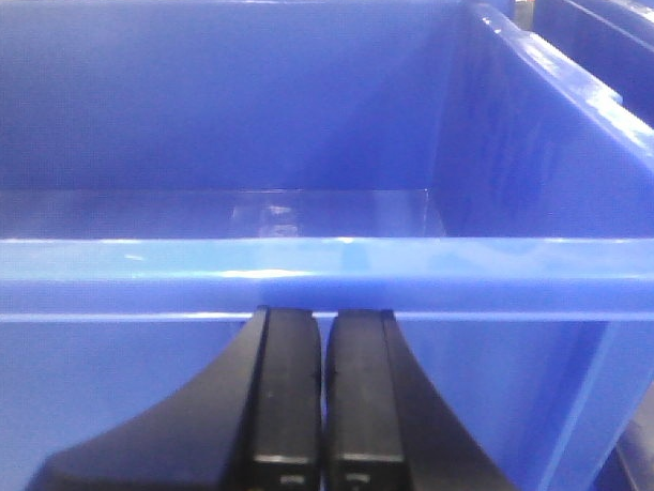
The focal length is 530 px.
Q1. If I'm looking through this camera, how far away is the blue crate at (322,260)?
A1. Looks like 14.3 centimeters.

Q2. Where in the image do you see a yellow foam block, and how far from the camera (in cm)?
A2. I'd need a view that shows the yellow foam block, and this one doesn't.

